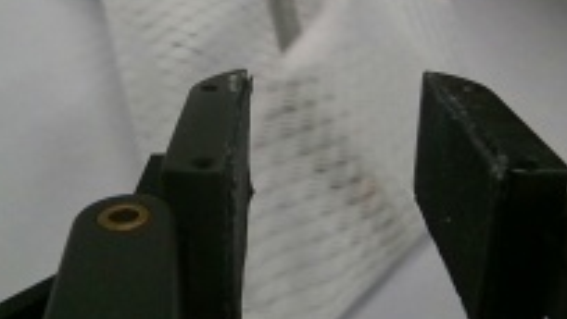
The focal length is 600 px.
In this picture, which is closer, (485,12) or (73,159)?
(73,159)

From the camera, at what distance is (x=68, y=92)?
20.4cm

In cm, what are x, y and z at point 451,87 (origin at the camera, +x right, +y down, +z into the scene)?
(2.8, -1.2, 10.2)

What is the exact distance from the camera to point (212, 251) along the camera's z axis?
8.1 centimetres

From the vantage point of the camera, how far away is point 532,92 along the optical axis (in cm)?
29.6

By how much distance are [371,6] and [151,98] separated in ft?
0.40

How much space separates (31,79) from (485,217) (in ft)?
0.55

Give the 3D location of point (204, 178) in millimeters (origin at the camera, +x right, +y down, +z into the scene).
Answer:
(-10, 2, 78)

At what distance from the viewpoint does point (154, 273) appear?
2.57 inches

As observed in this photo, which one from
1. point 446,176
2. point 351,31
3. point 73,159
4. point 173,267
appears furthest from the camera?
point 351,31

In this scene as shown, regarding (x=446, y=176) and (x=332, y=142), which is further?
(x=332, y=142)

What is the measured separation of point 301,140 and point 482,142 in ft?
0.48

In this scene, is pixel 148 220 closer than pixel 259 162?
Yes

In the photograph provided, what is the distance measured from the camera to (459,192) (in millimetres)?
91

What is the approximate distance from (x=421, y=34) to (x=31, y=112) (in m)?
0.18

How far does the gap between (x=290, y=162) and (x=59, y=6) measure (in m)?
0.10

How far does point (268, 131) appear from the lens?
0.23 meters

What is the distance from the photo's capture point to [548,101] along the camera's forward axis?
0.977ft

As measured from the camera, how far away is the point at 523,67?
0.997ft

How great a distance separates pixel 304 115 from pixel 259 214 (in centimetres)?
4.9

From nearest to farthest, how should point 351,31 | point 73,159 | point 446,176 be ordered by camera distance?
point 446,176 → point 73,159 → point 351,31

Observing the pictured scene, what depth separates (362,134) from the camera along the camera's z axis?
242mm

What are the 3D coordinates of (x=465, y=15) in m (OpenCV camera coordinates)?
(0.094, -0.075, 0.306)
